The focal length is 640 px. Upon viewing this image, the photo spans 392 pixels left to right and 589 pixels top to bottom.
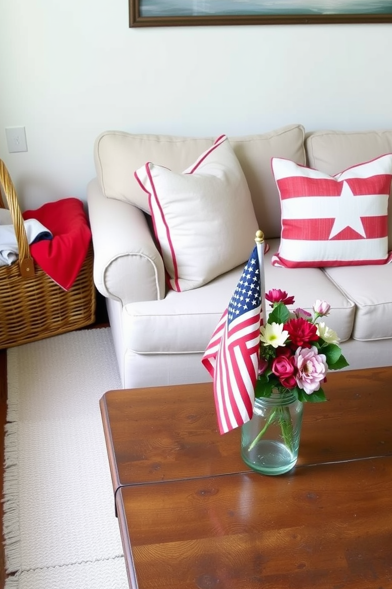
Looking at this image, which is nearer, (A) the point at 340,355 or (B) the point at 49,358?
(A) the point at 340,355

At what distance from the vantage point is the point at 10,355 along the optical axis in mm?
2496

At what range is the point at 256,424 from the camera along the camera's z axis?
1344 mm

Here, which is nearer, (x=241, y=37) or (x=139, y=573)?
(x=139, y=573)

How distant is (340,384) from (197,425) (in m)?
0.41

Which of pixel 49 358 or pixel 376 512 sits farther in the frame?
pixel 49 358

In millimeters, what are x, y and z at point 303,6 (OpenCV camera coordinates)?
(441, -1176, 2659)

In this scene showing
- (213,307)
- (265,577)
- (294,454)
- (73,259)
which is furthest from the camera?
(73,259)

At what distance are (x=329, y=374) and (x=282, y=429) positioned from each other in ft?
1.55

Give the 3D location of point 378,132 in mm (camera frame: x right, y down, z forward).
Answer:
(739, -656, 2628)

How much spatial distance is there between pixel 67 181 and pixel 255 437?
1722 mm

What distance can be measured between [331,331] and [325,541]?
40 centimetres

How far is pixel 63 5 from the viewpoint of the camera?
2436mm

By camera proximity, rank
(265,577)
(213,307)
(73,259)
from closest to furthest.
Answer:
(265,577) → (213,307) → (73,259)

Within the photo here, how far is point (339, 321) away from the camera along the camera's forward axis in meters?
2.09

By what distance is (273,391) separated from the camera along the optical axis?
1.27 metres

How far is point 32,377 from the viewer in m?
2.37

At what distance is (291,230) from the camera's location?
229 centimetres

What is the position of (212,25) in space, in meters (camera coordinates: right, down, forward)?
(0.07, -1.08, 2.60)

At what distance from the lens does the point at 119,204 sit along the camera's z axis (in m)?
2.34

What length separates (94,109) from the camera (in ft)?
8.65

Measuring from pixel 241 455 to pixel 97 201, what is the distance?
1.30m

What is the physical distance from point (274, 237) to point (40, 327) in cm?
100
